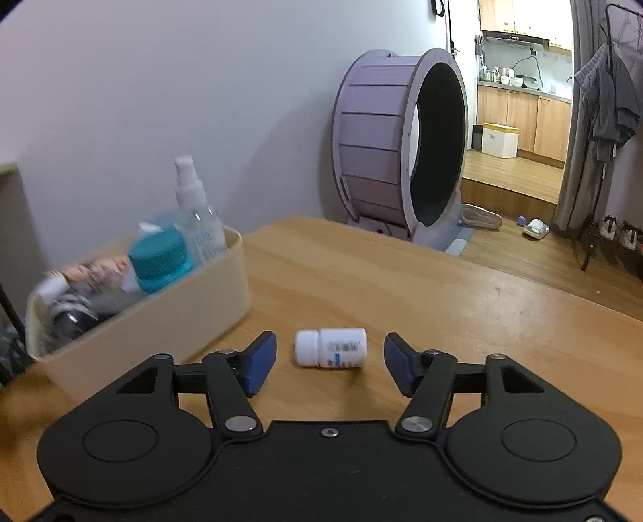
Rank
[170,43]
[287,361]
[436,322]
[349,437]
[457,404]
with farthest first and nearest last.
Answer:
[170,43] > [436,322] > [287,361] > [457,404] > [349,437]

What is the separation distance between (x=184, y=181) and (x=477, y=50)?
11.733 ft

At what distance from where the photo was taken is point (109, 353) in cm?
14.7

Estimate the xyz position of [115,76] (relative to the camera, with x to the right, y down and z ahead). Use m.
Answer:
(-0.518, -0.462, 0.473)

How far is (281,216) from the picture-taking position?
3.609 ft

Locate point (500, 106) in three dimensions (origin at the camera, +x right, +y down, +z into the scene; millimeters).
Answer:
(1849, -1730, 2499)

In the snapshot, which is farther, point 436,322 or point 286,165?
point 286,165

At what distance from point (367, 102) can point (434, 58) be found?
0.317 metres

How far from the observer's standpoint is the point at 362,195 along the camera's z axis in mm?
1070

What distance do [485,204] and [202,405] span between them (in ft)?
6.635

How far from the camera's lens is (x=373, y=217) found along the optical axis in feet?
3.833

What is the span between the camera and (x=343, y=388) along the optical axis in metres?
0.190

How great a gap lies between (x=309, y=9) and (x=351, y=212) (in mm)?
843

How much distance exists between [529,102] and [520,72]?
574mm

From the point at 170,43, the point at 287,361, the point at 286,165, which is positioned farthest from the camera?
the point at 286,165

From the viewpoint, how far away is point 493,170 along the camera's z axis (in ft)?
6.562

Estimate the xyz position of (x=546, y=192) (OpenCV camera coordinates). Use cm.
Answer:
(148.3, -50.5, 161.0)

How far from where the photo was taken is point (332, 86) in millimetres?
1046

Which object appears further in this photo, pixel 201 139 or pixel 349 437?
pixel 201 139

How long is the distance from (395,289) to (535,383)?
21.2 centimetres

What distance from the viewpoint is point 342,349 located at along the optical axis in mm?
192

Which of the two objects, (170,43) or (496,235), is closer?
(170,43)

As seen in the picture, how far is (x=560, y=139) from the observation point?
2.171 metres
